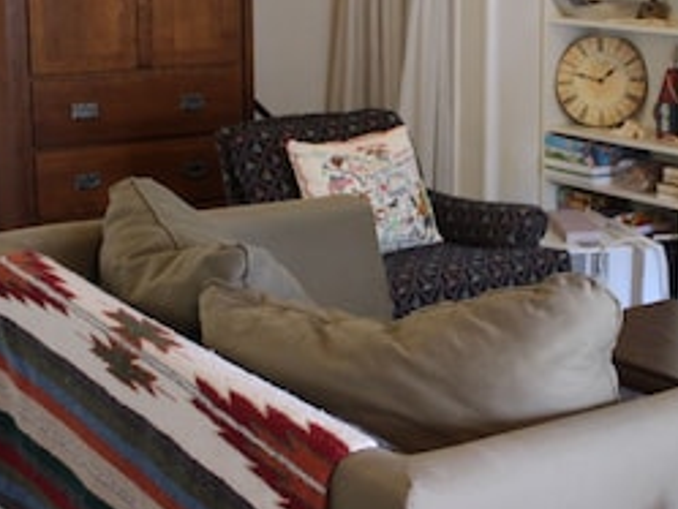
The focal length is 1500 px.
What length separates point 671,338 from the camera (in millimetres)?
3616

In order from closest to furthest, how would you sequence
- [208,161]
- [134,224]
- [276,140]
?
[134,224] → [276,140] → [208,161]

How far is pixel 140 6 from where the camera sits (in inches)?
205

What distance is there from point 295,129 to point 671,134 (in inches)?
51.6

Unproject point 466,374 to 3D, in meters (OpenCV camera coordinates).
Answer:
(0.17, 0.16, 2.05)

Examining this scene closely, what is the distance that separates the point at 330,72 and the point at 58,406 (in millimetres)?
3729

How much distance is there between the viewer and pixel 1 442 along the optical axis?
9.77ft

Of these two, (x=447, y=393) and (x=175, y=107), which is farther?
(x=175, y=107)

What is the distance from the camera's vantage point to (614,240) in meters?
4.87

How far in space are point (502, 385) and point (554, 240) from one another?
2824mm

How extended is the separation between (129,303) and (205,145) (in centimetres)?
281

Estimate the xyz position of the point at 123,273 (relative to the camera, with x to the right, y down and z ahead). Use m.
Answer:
(-0.38, 0.03, 2.75)

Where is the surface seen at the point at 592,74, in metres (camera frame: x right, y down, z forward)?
(0.90, -0.64, 5.27)

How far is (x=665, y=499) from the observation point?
6.48 ft

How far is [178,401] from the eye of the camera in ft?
7.33

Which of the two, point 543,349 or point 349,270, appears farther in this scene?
point 349,270

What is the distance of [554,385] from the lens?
2.06 metres

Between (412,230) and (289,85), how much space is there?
1802 mm

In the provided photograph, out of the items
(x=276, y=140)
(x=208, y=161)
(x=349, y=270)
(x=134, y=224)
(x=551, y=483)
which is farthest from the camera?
(x=208, y=161)

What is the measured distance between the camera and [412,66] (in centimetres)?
555

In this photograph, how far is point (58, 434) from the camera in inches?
106

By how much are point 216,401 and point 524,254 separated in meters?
2.45

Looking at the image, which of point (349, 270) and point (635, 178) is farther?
point (635, 178)
